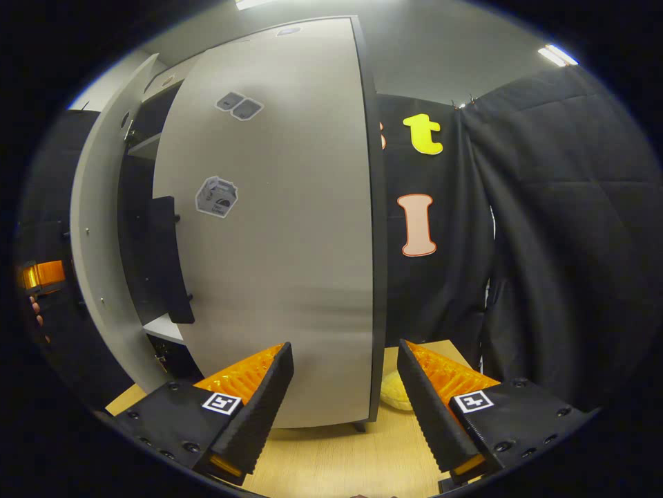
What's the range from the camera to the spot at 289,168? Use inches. 8 inches, roughly.
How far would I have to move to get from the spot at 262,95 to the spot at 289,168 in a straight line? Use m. About 0.12 metres.
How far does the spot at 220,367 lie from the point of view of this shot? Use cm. About 25 centimetres.
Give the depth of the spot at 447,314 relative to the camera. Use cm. 92 centimetres, roughly.
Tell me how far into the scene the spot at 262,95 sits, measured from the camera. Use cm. The camera is 19 centimetres from the spot at 262,95.
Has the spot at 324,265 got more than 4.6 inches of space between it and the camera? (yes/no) Yes
